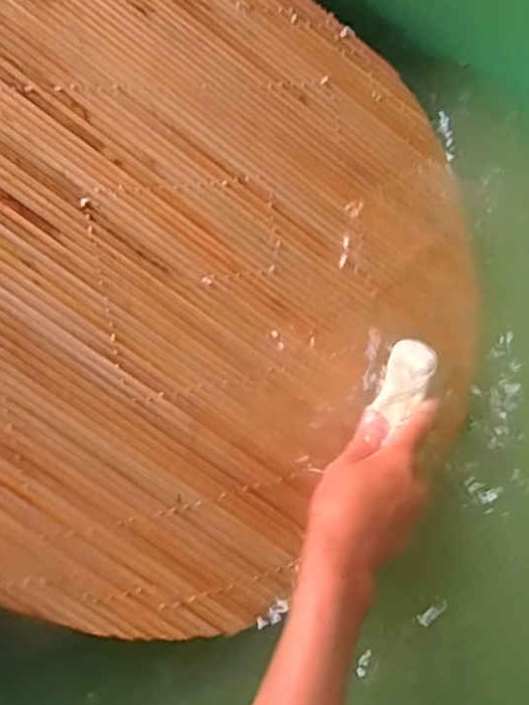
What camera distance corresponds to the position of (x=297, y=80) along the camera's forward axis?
480 mm

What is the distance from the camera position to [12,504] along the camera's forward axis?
0.386 meters

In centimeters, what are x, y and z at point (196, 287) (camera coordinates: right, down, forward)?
(-4.9, -4.7, 44.0)

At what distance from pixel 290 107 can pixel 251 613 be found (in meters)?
0.382

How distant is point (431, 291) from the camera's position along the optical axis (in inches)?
19.57

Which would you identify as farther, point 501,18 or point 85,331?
point 501,18

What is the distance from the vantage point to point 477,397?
479 mm

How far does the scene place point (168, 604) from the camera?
1.359 ft

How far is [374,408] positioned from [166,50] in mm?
304

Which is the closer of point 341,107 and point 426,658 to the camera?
point 426,658

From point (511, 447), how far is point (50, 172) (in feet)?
1.272

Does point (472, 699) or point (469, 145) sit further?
point (469, 145)

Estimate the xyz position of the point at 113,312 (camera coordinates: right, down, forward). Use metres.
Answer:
(-0.103, -0.028, 0.419)

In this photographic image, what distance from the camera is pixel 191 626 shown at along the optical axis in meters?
0.417

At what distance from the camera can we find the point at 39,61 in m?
0.411

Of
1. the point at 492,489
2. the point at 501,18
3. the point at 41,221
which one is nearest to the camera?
the point at 41,221

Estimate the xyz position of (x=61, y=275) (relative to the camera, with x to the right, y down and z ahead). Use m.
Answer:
(-0.135, -0.051, 0.408)

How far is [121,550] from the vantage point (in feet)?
1.333

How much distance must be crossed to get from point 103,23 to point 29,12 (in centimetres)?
4.9

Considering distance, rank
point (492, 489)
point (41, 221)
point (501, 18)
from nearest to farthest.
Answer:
1. point (41, 221)
2. point (492, 489)
3. point (501, 18)

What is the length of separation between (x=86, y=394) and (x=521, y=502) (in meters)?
0.322

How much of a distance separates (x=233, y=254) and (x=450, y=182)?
20.6 cm

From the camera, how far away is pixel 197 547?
425mm
